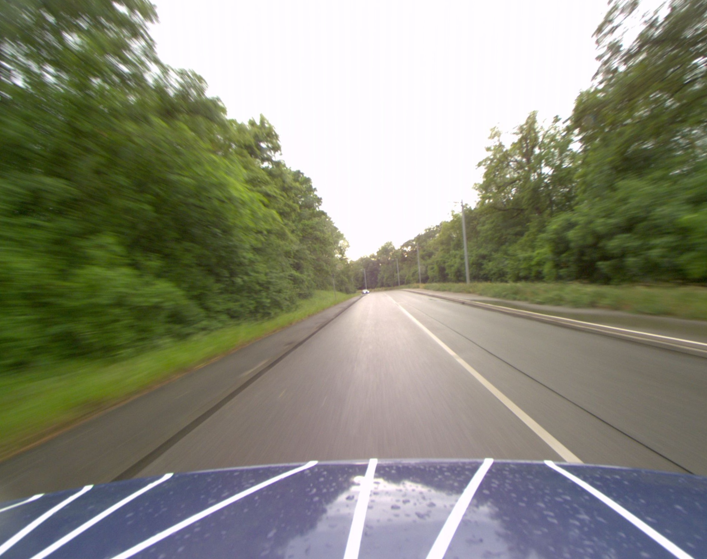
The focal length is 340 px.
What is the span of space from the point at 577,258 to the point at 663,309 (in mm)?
9217

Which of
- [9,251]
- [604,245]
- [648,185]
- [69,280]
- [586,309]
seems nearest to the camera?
[9,251]

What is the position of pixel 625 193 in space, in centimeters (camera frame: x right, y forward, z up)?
(1239, 1485, 388)

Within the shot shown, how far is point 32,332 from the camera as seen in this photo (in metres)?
7.13

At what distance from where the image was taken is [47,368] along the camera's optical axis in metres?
6.87

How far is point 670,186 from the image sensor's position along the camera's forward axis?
44.3 feet

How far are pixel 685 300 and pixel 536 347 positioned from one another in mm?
5529

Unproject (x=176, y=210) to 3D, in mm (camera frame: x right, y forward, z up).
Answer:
(-6544, 13317, 2535)

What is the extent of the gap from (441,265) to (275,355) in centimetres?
5096

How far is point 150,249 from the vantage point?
45.0 ft

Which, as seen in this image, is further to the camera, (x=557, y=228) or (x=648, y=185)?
(x=557, y=228)

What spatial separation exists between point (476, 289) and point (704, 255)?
723 inches

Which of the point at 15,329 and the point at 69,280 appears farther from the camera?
the point at 69,280

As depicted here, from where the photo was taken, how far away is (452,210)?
61.3 m

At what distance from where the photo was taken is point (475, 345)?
27.8ft

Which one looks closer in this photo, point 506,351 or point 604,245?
point 506,351

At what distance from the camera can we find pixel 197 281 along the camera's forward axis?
12.4 meters

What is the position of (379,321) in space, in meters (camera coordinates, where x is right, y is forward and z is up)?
(1.23, 15.24, -1.92)

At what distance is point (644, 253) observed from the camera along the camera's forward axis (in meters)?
12.3

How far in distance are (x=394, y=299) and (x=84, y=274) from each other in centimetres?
2837

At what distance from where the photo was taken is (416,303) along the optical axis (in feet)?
83.3

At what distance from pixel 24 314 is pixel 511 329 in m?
12.2

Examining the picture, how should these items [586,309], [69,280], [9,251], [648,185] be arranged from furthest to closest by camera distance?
[648,185] → [586,309] → [69,280] → [9,251]
